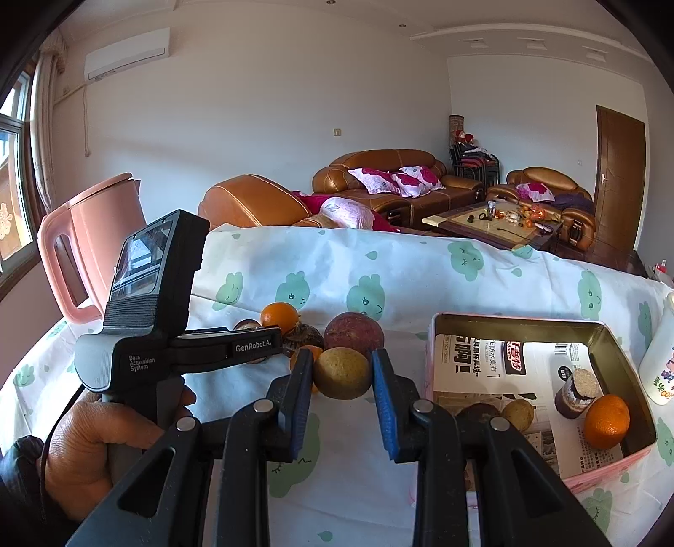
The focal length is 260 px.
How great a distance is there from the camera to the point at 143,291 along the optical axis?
0.113 metres

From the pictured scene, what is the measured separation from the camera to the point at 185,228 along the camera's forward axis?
0.132m

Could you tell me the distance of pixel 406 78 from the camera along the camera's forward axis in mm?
2710

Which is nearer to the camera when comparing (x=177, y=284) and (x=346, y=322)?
(x=177, y=284)

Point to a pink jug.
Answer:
[92, 244]

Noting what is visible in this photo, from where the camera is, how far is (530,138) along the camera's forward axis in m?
2.677

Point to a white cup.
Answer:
[661, 358]

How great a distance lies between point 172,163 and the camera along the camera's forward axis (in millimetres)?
1669

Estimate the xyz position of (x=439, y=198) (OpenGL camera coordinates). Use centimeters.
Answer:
(103.5, 96.0, -245.8)

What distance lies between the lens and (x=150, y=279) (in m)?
0.115

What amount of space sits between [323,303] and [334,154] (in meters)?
2.765

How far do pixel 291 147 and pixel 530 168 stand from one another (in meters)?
3.340

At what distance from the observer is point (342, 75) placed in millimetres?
2217

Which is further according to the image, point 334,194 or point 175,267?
point 334,194

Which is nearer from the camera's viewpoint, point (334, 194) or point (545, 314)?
point (545, 314)

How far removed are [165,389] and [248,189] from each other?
1.284m

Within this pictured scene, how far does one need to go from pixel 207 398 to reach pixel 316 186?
2.612 m

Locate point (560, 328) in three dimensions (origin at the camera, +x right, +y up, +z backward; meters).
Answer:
(0.212, -0.037, -0.181)

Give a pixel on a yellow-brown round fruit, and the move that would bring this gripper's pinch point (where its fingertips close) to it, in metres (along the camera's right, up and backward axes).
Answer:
(343, 373), offset (0.000, 0.001, 0.022)

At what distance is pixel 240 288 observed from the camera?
335mm

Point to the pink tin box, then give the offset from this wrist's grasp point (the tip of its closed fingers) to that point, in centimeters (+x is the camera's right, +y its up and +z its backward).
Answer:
[518,320], offset (15.7, 0.9, -6.0)
